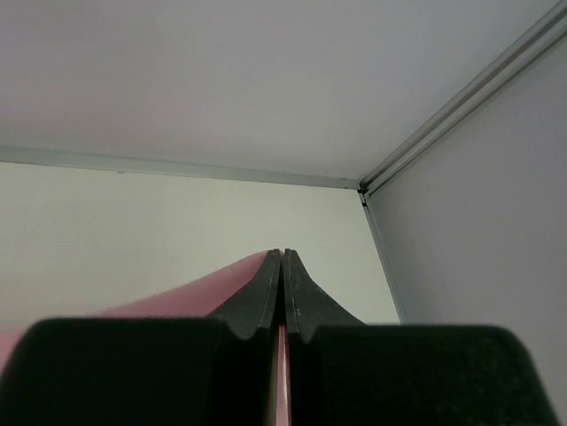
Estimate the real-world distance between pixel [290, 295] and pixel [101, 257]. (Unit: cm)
37.3 cm
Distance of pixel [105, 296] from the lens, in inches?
15.0 in
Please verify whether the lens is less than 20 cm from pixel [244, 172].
no
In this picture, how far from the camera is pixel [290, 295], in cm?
9.2 cm
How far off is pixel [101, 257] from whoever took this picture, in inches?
15.6 in
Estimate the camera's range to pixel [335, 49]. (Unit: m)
0.395 m
